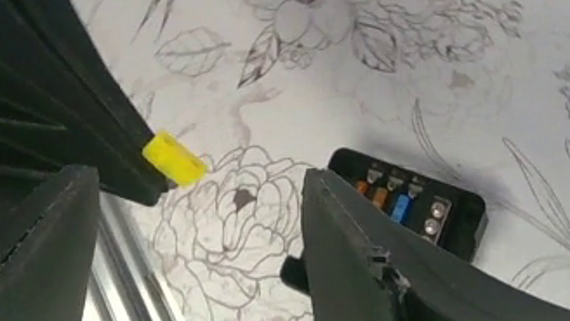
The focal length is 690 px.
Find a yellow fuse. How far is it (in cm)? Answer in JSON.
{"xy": [165, 155], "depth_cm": 21.4}
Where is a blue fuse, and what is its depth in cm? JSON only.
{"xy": [402, 203], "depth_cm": 37.0}
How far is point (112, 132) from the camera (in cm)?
21.3
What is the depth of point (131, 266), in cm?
46.0
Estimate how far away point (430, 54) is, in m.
0.432
